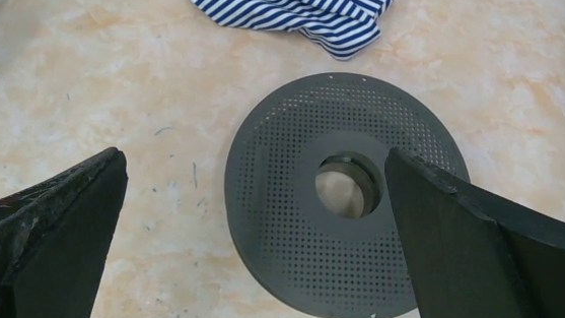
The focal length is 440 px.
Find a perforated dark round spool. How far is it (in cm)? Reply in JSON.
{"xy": [325, 258], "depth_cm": 32.4}
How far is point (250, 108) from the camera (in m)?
0.445
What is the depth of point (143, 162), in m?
0.414
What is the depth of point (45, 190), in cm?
10.3
